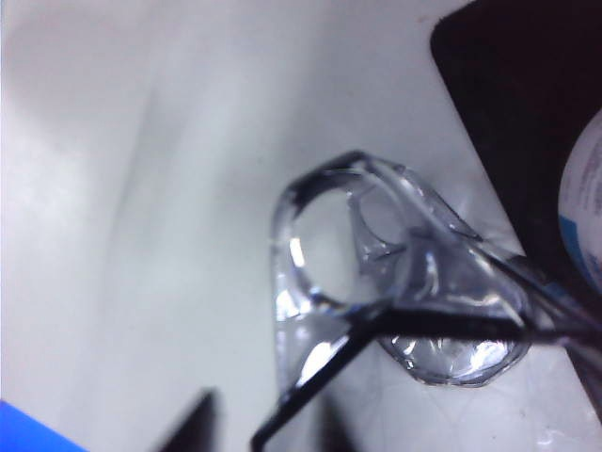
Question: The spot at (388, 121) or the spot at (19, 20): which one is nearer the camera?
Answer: the spot at (388, 121)

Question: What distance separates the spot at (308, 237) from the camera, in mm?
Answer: approximately 172 millimeters

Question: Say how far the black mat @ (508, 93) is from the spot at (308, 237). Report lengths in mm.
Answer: approximately 88 millimeters

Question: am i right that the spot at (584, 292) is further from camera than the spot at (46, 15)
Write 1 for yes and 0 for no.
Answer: 0

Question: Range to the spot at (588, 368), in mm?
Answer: approximately 154 millimeters

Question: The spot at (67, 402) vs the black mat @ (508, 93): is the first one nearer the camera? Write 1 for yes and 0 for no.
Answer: 0

